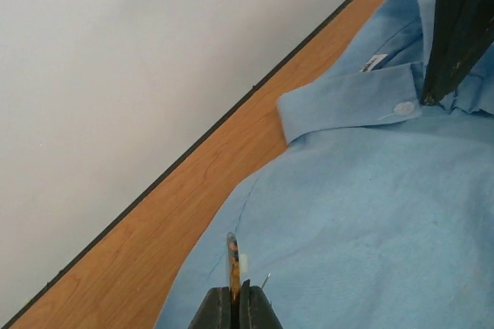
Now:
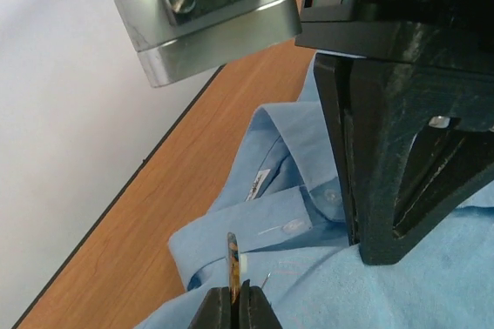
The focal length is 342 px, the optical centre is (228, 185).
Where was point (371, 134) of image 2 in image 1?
moved
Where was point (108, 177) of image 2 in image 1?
[218, 97]
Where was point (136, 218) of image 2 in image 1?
[250, 135]
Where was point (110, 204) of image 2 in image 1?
[214, 124]
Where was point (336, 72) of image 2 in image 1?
moved
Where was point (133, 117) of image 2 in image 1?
[254, 37]
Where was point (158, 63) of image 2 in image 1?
moved
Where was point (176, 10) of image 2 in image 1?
moved
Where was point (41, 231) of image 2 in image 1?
[151, 136]
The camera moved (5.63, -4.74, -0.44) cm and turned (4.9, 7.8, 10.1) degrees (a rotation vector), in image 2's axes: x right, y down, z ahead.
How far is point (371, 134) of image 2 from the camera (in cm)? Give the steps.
Match in image 1: it moved, so can't triangulate
Depth: about 9.3 cm
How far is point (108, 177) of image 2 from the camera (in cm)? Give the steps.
Match in image 1: (218, 97)
Lens distortion: small
With the camera's turn undone = (218, 97) rotated by (-4.9, -7.8, -10.1) degrees = (159, 134)
Disparity in x = 159 - 108 = 51 px
Pixels from centre = 159 - 228 = -69 px
Depth = (focal length * move right - pixels from centre * move ahead) / disparity = (342 * 5.63 - (-69) * (-0.44)) / 51 = (1925.46 - 30.36) / 51 = 1895.1 / 51 = 37.2 cm
